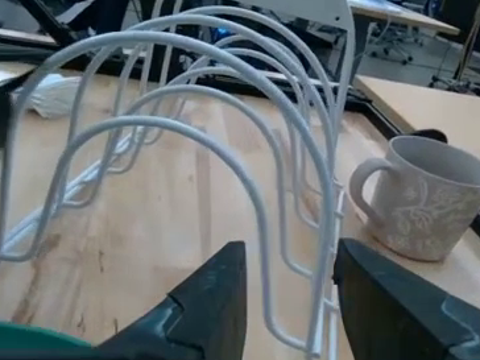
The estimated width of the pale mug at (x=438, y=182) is 11.2 cm.
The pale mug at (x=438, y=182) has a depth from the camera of 36.6 cm.
